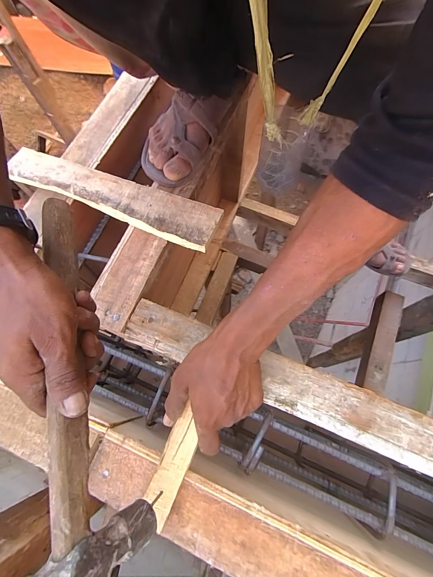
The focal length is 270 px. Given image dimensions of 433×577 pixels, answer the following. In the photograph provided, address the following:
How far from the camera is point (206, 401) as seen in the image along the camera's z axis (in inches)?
10.91

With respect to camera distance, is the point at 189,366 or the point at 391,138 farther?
the point at 189,366

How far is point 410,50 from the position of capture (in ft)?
0.59

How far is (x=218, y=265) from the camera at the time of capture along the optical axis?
818mm

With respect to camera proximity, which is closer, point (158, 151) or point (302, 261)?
point (302, 261)

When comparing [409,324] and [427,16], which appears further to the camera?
[409,324]

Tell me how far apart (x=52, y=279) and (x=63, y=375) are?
0.235 ft

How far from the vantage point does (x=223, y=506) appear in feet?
0.94

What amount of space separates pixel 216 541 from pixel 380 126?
40.6 centimetres

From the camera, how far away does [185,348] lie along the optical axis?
0.34 meters

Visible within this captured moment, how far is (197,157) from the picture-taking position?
411mm

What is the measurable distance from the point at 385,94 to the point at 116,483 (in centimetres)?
44.6

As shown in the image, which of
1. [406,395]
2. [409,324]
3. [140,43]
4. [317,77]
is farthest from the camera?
[406,395]

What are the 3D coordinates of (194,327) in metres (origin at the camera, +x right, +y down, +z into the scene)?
(-0.028, 0.051, 0.351)

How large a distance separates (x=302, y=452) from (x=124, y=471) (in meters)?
0.47

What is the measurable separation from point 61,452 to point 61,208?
0.22 meters

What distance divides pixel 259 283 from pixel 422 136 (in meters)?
0.16

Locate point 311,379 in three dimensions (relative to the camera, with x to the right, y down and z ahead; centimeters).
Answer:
(11.2, 10.8, 32.2)

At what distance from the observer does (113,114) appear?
1.573 feet

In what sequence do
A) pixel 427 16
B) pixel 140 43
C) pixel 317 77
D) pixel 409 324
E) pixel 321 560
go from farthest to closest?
pixel 409 324 > pixel 317 77 > pixel 321 560 > pixel 140 43 > pixel 427 16

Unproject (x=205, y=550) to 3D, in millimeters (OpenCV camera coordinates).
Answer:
(-12, 266, 276)

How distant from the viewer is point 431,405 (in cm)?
96.2

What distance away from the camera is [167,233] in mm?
381
